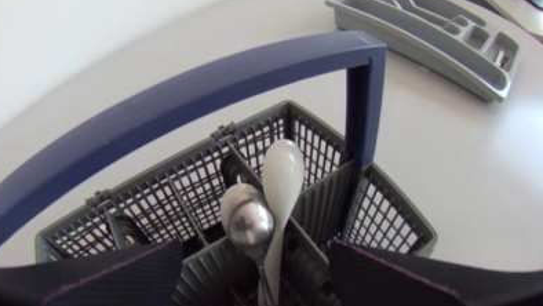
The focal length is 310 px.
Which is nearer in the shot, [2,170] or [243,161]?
[243,161]

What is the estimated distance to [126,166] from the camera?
14.26 inches

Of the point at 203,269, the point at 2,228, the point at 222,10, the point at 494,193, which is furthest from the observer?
the point at 222,10

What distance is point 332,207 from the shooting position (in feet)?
0.716

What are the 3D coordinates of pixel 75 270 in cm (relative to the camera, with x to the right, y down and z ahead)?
(-4.0, 2.4, 5.2)

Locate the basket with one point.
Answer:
[386, 217]

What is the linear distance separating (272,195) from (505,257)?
10.82 inches

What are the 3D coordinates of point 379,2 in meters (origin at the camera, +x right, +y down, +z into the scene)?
(0.210, -0.290, 0.527)

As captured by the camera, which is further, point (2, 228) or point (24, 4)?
point (24, 4)

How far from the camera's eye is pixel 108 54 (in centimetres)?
57.3

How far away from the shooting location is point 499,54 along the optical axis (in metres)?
0.499

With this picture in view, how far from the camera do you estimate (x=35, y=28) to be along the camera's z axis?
0.425 metres

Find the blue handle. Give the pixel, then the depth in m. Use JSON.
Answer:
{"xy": [171, 104], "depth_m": 0.086}

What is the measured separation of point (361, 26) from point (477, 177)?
1.077 ft

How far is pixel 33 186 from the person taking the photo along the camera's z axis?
7.3cm

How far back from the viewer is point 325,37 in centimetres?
11.6

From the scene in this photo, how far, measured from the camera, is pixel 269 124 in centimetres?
23.6

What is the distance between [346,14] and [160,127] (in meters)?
0.524

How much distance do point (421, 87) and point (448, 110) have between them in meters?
0.059
